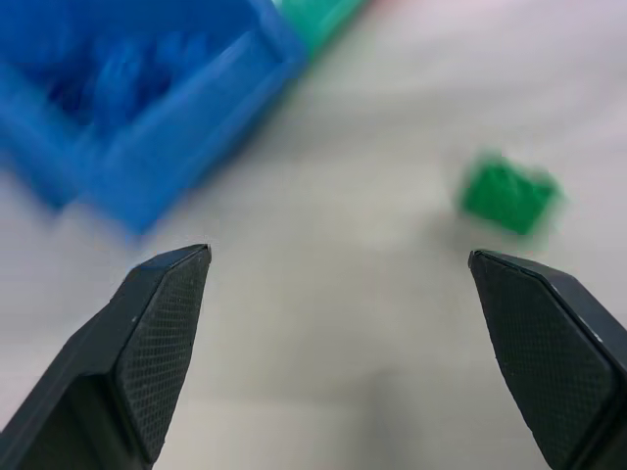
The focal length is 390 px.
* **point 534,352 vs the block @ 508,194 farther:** block @ 508,194
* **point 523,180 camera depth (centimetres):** 14.3
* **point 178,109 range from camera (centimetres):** 15.0
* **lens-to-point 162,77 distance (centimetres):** 18.6
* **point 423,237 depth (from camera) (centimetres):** 15.6
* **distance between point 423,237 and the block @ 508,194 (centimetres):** 3.5
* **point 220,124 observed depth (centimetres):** 16.1
